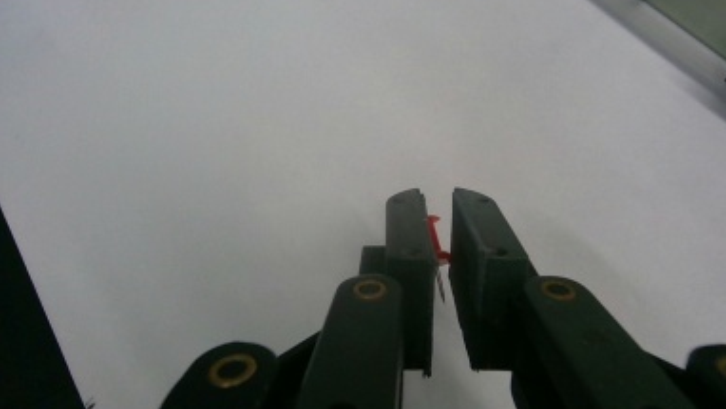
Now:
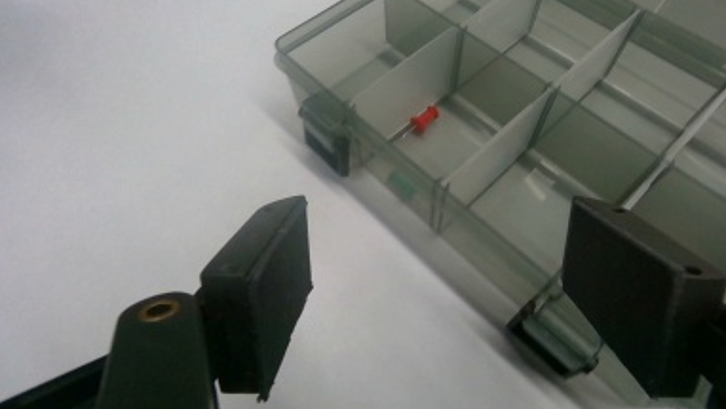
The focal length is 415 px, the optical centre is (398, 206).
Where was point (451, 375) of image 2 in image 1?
[657, 127]
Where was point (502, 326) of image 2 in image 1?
[712, 88]
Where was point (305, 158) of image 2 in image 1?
out of view
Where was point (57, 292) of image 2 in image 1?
[257, 39]
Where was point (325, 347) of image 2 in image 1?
[526, 96]
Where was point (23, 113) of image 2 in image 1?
out of view
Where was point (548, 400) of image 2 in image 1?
out of view
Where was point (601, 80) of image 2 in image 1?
out of view
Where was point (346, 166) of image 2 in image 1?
out of view
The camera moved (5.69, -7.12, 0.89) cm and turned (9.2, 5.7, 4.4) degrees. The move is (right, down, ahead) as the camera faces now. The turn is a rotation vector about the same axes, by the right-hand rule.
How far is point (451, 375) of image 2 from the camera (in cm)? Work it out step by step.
Match in image 1: (657, 127)
Lens distortion: small
Corrected for the turn = (657, 127) rotated by (-9.2, -5.7, -4.4) degrees = (595, 180)
Parallax in y = 180 - 375 = -195 px
Pixels from centre = 180 - 206 = -26 px
Depth = (focal length * move down - pixels from centre * move ahead) / parallax = (415 * (-7.12) - (-26) * 0.89) / (-195) = (-2954.8 - (-23.14)) / (-195) = -2931.66 / (-195) = 15.0 cm
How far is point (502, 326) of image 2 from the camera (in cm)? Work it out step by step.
Match in image 1: (712, 88)
Lens distortion: small
Corrected for the turn = (712, 88) rotated by (-9.2, -5.7, -4.4) degrees = (636, 143)
Parallax in y = 143 - 326 = -183 px
Pixels from centre = 143 - 206 = -63 px
Depth = (focal length * move down - pixels from centre * move ahead) / parallax = (415 * (-7.12) - (-63) * 0.89) / (-183) = (-2954.8 - (-56.07)) / (-183) = -2898.73 / (-183) = 15.8 cm
